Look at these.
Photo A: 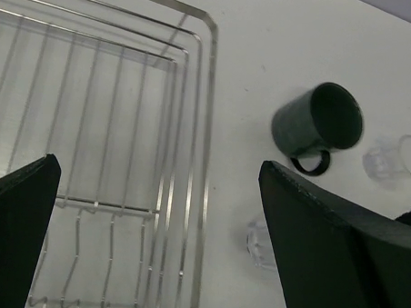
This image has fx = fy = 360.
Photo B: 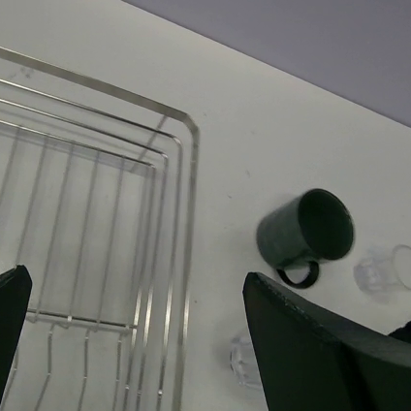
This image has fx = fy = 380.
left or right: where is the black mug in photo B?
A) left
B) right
B

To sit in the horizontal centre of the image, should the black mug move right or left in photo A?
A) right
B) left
B

